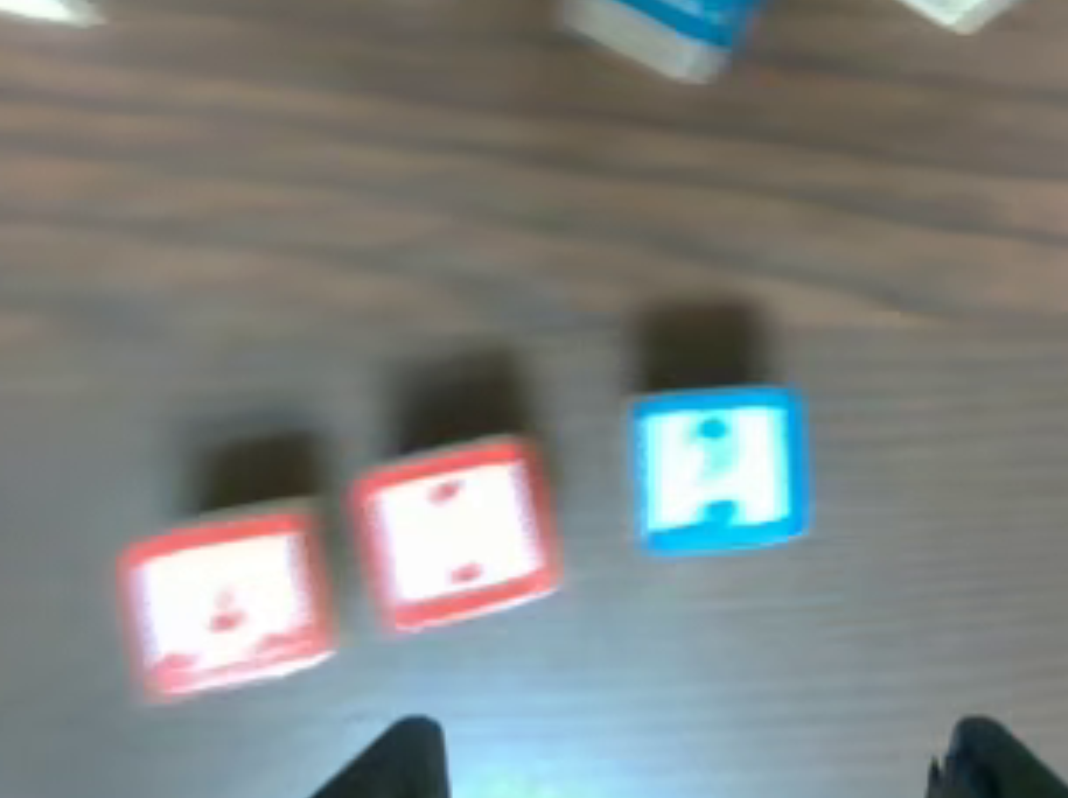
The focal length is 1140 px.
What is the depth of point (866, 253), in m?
0.26
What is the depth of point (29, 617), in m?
0.23
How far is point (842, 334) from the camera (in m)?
0.26
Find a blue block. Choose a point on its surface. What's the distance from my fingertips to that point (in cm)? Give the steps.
Where the fingertips would meet: pixel (672, 785), depth: about 9.5 cm
Blue block: pixel (719, 439), depth: about 22.2 cm
Ahead = object depth - fingertip depth = 22.2 - 9.5 = 12.7 cm
Right of the fingertips: about 0.8 cm
Down from the fingertips: about -2.3 cm
Distance = sqrt(ahead^2 + right^2 + down^2) = sqrt(12.7^2 + 0.8^2 + (-2.3)^2) = 12.9 cm
